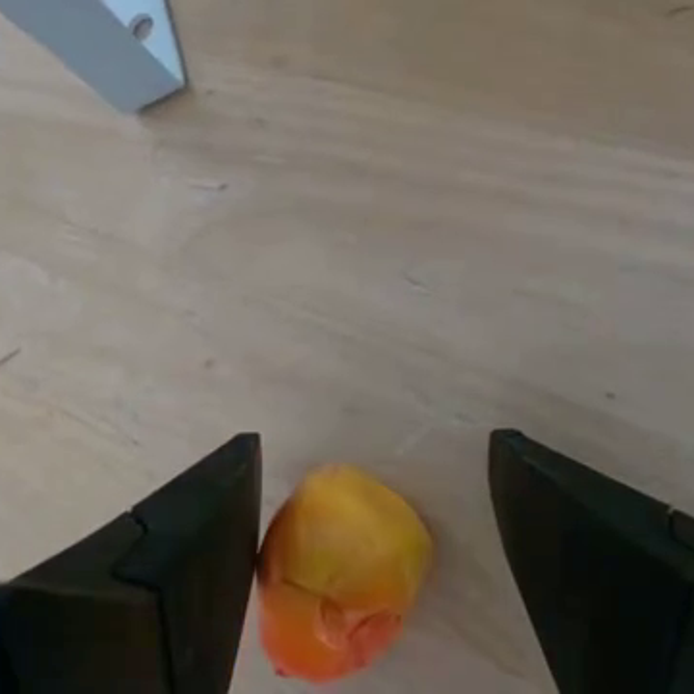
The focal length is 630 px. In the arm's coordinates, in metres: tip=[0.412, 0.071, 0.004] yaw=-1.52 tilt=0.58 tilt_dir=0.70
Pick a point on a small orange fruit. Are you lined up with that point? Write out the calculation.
Small orange fruit: pixel (342, 571)
Going straight down, the gripper lands at: (387, 455)
Gap right in the image ≈ -0.002 m
Gap up in the image ≈ -0.017 m
Image right, in the arm's axes = (cos(yaw), sin(yaw)) = (cos(-1.52), sin(-1.52)) = (0.051, -0.999)
Image up, in the arm's axes = (-sin(yaw), cos(yaw)) = (0.999, 0.051)
Move = gap right × image right + gap up × image up = -0.002 × (0.051, -0.999) + (-0.017) × (0.999, 0.051) = (-0.017, 0.001) m
Target = tip + move = (0.412, 0.071) + (-0.017, 0.001) = (0.395, 0.072) m
Length of the move = √((-0.017)² + 0.001²) = 0.017 m
Lined up (within 0.02 m)? 0.017 < 0.02, so yes
